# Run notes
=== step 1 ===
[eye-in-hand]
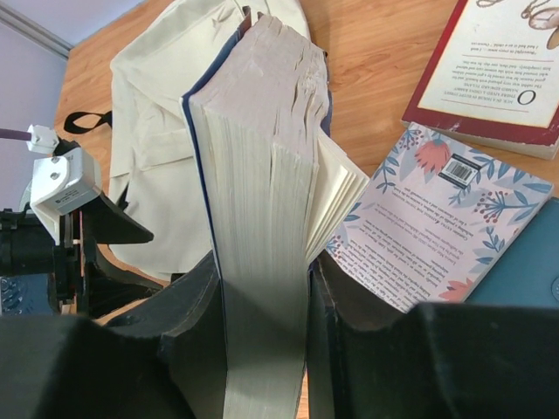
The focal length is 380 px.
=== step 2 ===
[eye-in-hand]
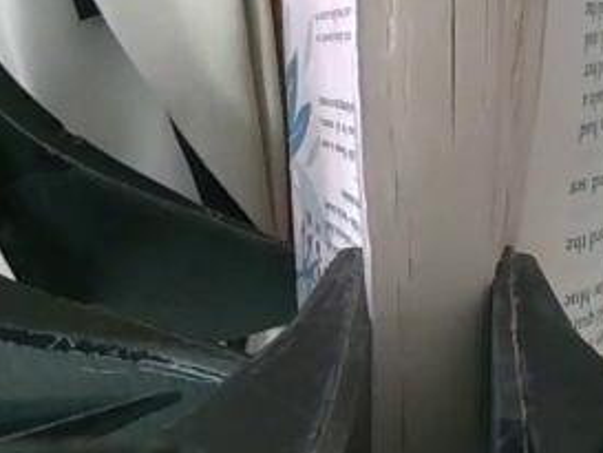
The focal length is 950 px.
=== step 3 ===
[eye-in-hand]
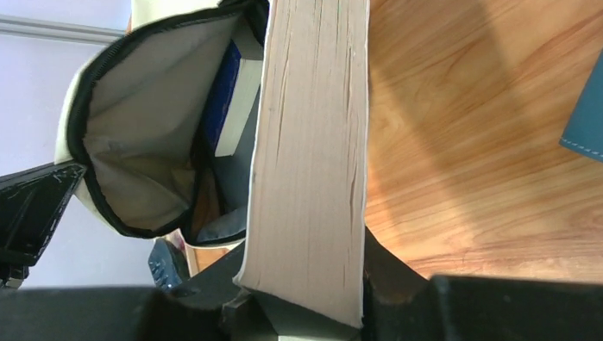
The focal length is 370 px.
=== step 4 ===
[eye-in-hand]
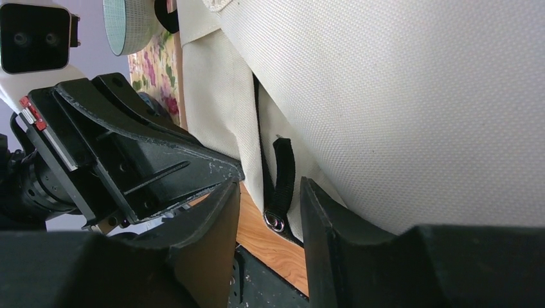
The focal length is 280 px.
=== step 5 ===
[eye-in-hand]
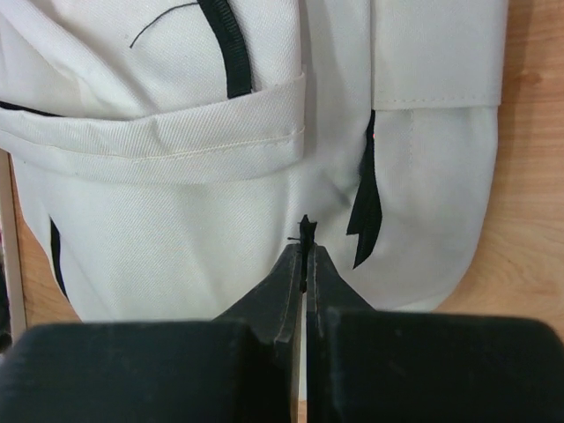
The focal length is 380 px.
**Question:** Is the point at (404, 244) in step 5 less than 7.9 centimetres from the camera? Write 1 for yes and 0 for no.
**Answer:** 0

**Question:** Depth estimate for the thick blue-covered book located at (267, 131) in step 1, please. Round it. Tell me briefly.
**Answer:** It's roughly 9 centimetres from the lens.

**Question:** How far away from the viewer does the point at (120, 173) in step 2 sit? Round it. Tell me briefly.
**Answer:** It's 24 centimetres away.

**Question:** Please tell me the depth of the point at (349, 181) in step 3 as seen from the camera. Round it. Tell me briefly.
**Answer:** Approximately 8 centimetres.

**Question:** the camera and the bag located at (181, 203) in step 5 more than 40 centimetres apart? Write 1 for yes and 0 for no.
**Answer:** 0

